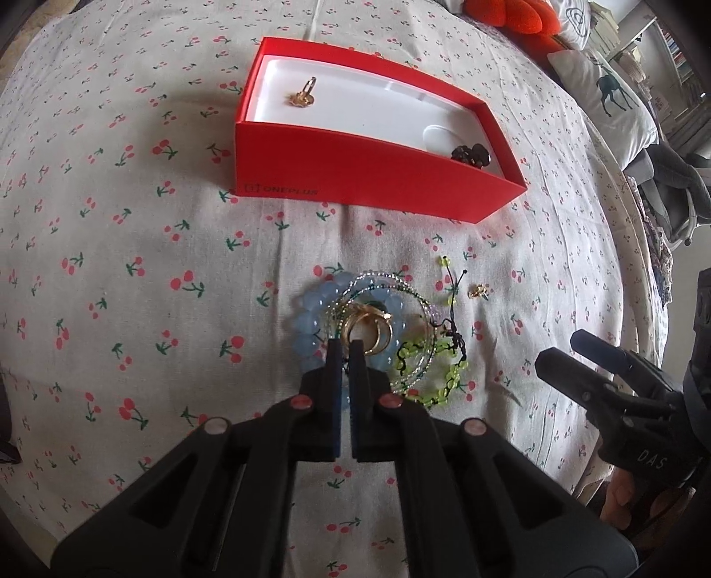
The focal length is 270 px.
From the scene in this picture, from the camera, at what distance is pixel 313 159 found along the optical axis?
0.120 m

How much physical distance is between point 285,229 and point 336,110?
0.076 meters

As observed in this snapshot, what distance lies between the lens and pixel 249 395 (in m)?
0.116

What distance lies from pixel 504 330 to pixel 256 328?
16.8cm

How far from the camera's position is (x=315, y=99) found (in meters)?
0.135

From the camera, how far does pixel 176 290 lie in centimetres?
11.9

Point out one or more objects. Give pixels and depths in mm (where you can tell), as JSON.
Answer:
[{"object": "red box", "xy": [355, 177], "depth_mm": 136}, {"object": "blue bead bracelet", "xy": [310, 324]}, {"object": "gold rings", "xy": [371, 331]}]

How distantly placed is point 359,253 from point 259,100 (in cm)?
10.4

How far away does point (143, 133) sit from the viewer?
4.91 inches

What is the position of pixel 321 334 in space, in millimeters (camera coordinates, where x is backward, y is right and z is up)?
(-137, -11, -28)

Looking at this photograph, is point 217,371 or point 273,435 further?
point 217,371

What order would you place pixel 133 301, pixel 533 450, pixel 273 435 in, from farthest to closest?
1. pixel 533 450
2. pixel 133 301
3. pixel 273 435

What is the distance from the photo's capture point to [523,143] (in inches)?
10.05

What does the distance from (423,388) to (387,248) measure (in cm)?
8.6

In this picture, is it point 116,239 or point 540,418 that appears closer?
point 116,239

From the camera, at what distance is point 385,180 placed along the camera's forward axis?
0.458 feet

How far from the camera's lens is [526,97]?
309mm

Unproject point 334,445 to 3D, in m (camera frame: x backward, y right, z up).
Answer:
(-0.065, -0.003, -0.045)
